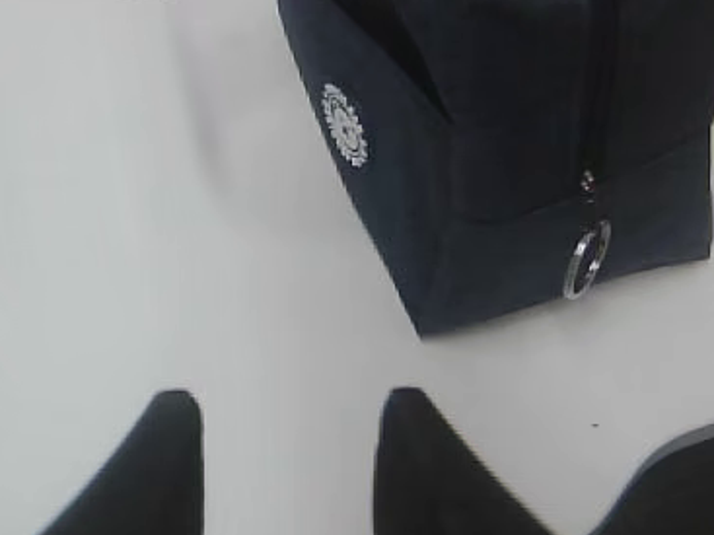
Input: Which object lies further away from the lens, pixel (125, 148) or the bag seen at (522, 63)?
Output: Pixel (125, 148) is further away.
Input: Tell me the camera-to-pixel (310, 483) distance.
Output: 0.367 meters.
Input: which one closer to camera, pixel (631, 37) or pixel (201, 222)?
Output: The closer one is pixel (631, 37).
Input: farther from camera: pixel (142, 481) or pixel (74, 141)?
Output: Pixel (74, 141) sits farther back.
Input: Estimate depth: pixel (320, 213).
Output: Roughly 0.435 meters.
